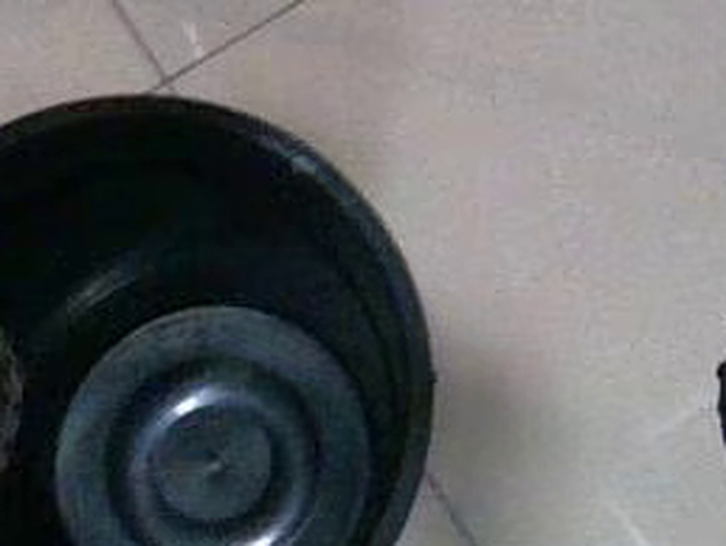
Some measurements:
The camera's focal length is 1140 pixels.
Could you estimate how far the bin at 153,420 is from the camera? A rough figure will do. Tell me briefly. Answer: Measured from the camera, the bin at 153,420 is 65 cm away.
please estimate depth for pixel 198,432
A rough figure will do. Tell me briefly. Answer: Pixel 198,432 is at a depth of 65 cm.
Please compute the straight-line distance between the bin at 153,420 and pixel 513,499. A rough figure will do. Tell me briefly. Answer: From the bin at 153,420 to pixel 513,499 it is 21 cm.
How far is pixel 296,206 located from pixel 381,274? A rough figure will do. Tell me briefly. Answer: The estimated distance from pixel 381,274 to pixel 296,206 is 7 cm.
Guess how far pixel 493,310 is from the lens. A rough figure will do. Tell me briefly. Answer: Along the camera's viewing axis, pixel 493,310 is 68 cm out.
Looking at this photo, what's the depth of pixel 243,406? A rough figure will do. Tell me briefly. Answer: Measured from the camera, pixel 243,406 is 66 cm away.
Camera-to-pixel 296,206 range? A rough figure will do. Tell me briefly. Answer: Seen from the camera, pixel 296,206 lies at a depth of 51 cm.
